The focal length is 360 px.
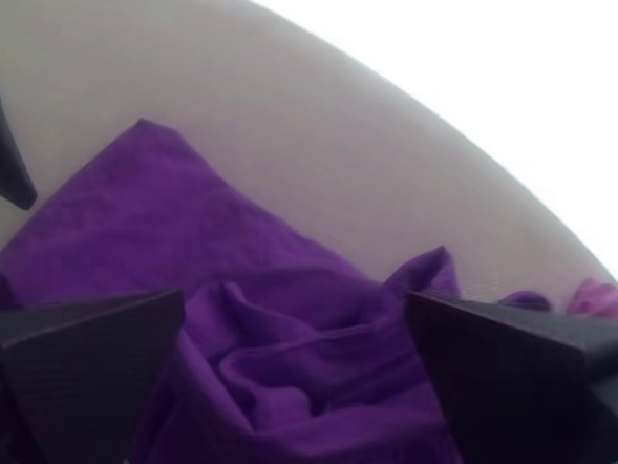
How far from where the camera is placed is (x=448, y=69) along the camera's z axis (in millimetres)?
315

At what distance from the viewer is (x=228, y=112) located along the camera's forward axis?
0.238 m

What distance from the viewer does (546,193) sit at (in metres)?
0.323

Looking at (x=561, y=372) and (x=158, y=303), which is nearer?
(x=561, y=372)

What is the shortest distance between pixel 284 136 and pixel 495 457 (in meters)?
0.221

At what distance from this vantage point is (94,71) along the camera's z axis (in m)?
0.229

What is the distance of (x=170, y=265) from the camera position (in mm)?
166

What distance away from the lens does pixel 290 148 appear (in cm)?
23.7

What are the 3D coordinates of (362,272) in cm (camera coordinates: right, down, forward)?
(3.3, 2.5, 22.0)

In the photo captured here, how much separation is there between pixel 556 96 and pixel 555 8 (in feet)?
0.366

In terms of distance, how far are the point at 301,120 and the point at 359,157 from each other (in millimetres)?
49

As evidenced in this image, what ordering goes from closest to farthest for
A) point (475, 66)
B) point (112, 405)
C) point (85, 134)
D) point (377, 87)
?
point (112, 405) → point (85, 134) → point (377, 87) → point (475, 66)

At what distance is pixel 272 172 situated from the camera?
0.754 ft

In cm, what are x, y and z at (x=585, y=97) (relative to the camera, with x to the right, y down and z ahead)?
(35.7, -16.4, 33.5)

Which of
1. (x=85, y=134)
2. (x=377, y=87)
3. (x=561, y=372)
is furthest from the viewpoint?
(x=377, y=87)

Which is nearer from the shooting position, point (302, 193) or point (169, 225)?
point (169, 225)

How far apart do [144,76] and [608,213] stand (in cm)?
52.8

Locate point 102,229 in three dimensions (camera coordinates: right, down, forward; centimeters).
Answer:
(-10.0, 0.0, 15.4)

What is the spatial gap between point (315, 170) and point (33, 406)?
214 millimetres

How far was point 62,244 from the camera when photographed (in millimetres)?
146

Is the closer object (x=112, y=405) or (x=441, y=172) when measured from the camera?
(x=112, y=405)

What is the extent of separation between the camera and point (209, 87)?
0.241m

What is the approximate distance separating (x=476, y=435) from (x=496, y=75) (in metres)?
0.384
